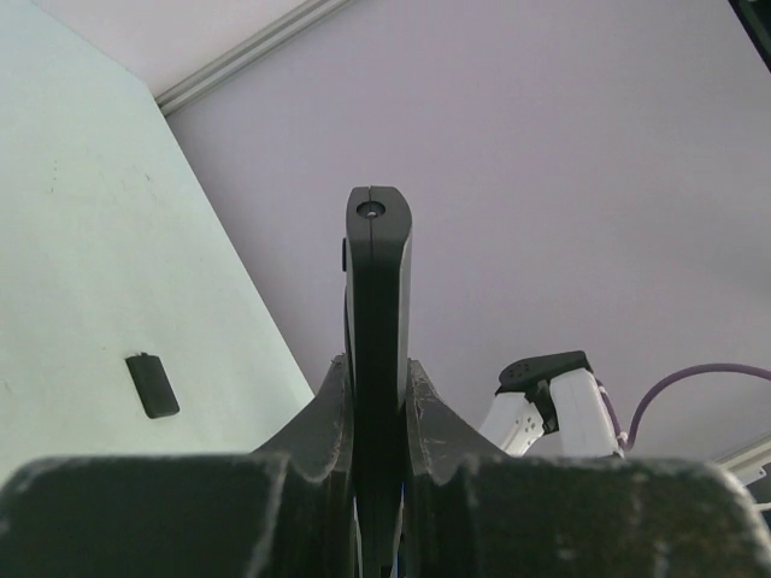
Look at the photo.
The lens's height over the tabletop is 256 mm.
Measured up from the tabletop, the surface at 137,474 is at 225 mm.
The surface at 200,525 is 229 mm above the tabletop.
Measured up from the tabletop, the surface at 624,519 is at 261 mm.
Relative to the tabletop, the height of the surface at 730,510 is 269 mm.
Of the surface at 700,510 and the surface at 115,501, the surface at 700,510 is higher.
